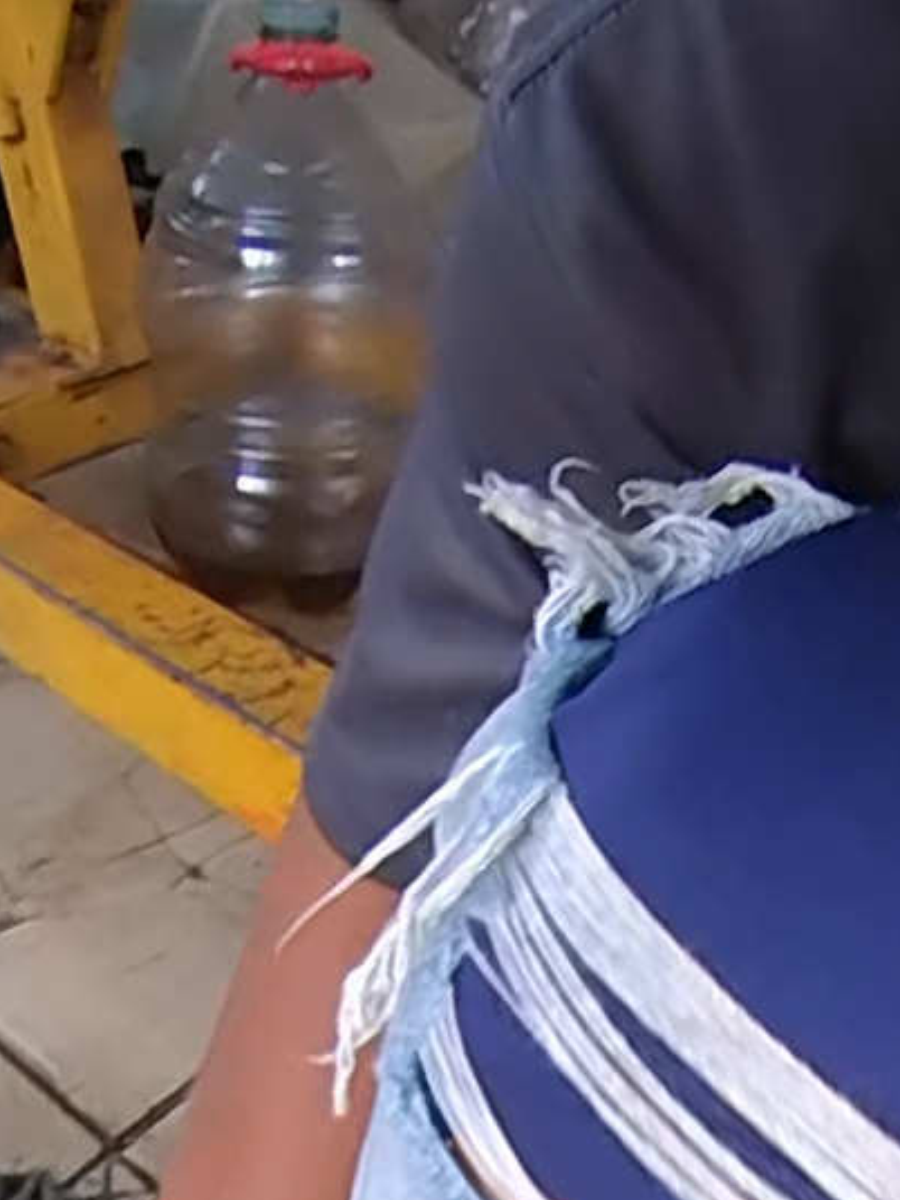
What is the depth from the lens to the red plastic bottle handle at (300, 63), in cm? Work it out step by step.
Opposite edges: (229, 62), (372, 65)
True size across the line of sight ≈ 10.2 cm
Size in pixels = √((372 − 229)² + (65 − 62)²) = 143 px
Focal length ≈ 1370 px
Depth = focal length × true size ÷ size in pixels = 1370 × 10.2 ÷ 143 = 97.7 cm
